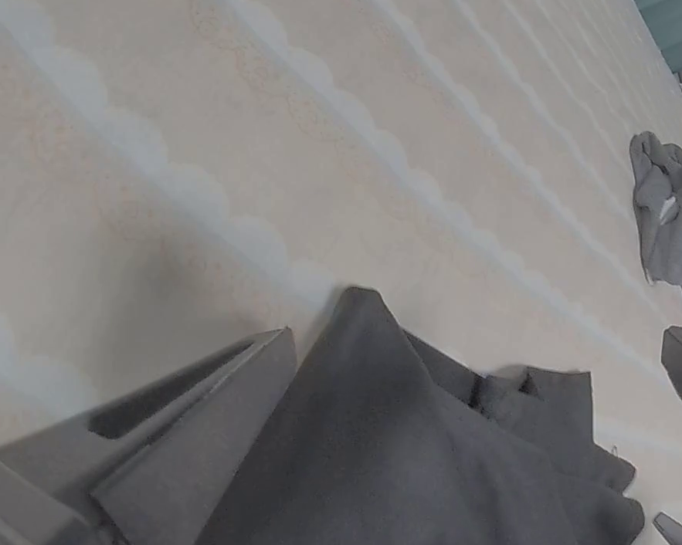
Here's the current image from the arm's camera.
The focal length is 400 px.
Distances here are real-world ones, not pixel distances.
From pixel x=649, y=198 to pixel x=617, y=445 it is 0.289 m.
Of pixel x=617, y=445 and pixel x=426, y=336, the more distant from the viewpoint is pixel x=617, y=445.
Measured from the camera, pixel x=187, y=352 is 0.142 m away.
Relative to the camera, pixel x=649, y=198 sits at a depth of 0.381 m.
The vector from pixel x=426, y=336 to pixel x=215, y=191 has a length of 0.115 m.
